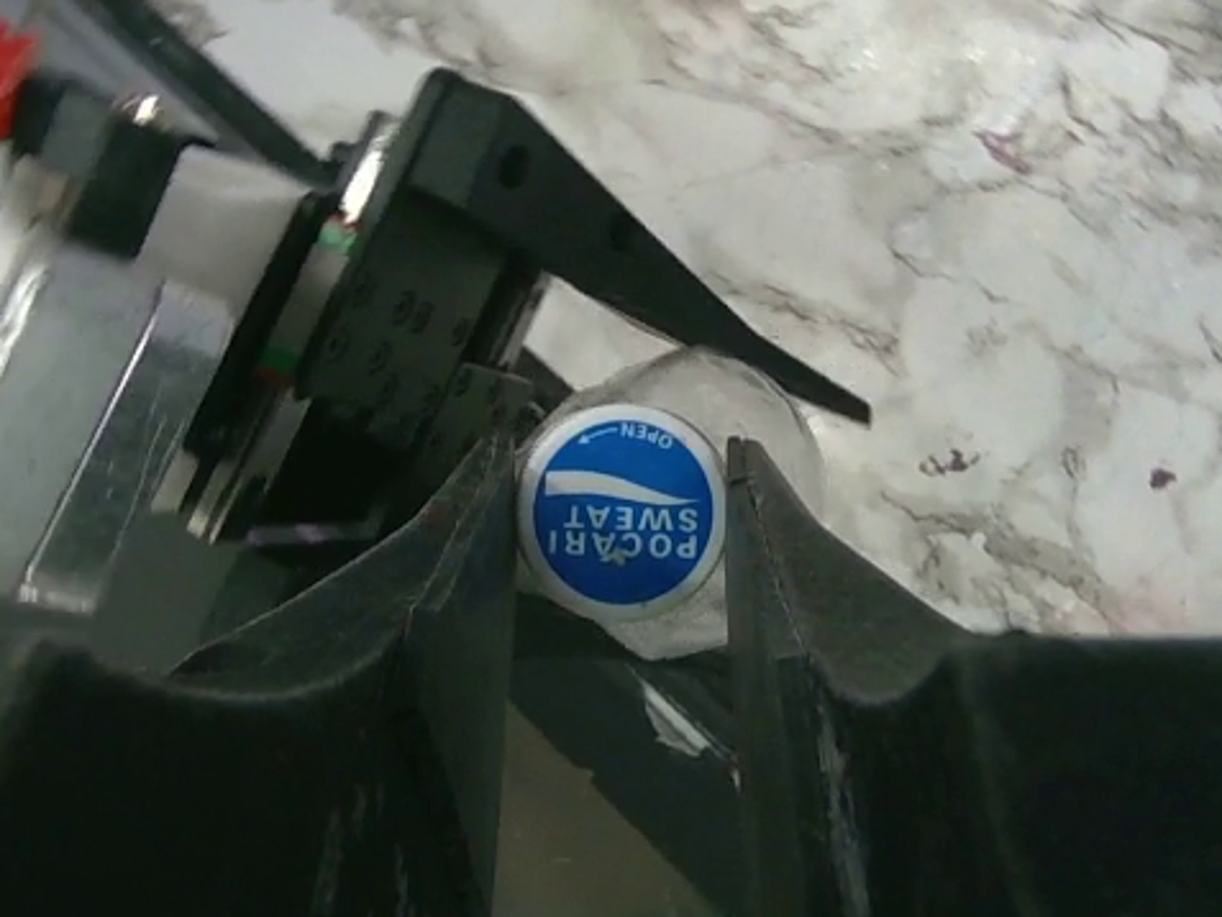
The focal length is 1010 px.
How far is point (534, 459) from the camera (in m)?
0.129
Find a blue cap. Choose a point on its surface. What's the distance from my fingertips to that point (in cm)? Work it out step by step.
Where the fingertips would meet: at (634, 464), depth ≈ 14.9 cm
Blue cap: at (623, 480), depth ≈ 13.2 cm
Ahead = object depth - fingertip depth = 13.2 - 14.9 = -1.7 cm
Right of the fingertips ≈ -0.1 cm
Down from the fingertips ≈ 0.0 cm
Total distance = √(ahead² + right² + down²) = √((-1.7)² + (-0.1)² + 0.0²) = 1.7 cm
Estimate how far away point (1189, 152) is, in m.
0.393
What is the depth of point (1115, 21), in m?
0.403
